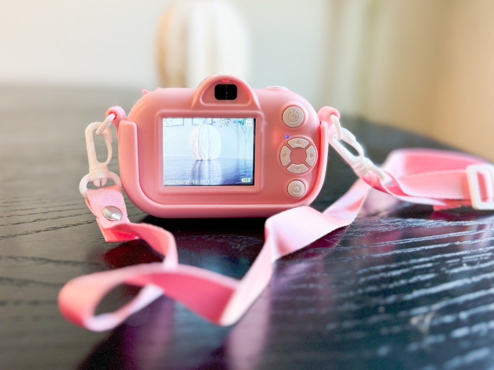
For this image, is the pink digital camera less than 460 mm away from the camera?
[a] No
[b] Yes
b
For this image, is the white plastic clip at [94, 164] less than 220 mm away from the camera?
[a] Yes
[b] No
b
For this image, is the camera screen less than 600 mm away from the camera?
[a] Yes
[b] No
a
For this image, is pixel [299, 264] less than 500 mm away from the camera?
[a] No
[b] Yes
b
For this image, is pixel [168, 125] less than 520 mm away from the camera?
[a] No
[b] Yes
b
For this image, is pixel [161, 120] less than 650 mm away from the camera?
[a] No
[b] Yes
b
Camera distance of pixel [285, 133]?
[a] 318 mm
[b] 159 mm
a
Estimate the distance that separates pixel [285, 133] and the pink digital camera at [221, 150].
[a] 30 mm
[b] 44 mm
a
